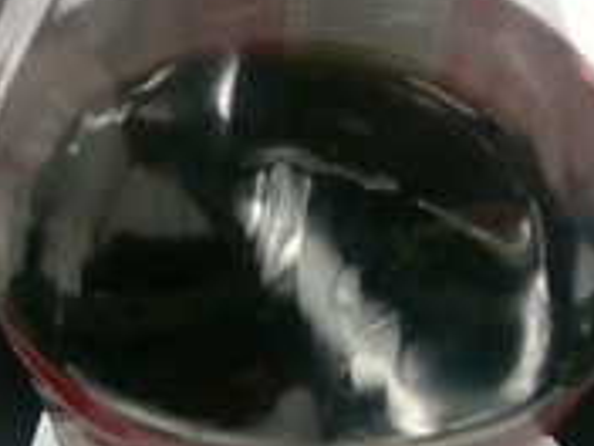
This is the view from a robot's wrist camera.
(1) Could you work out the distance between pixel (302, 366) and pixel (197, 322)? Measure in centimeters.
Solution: 0.9
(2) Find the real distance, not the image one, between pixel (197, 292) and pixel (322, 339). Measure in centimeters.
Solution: 1.0
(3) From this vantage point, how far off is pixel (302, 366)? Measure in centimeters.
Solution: 5.7
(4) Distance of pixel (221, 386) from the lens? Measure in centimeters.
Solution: 5.7
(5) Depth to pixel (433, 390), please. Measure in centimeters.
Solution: 5.9
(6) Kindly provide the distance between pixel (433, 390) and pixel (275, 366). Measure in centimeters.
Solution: 1.3
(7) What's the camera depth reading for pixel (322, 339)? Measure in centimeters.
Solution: 5.8
